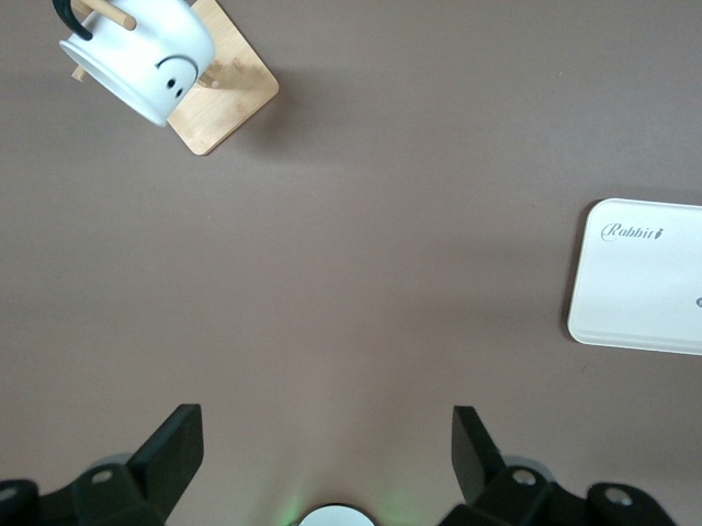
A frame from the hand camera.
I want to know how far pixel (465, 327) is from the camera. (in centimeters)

65.9

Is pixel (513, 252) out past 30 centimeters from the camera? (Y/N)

Y

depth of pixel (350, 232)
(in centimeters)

64.2

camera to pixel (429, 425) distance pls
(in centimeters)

69.1

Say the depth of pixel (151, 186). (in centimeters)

64.3

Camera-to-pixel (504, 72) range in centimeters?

59.3

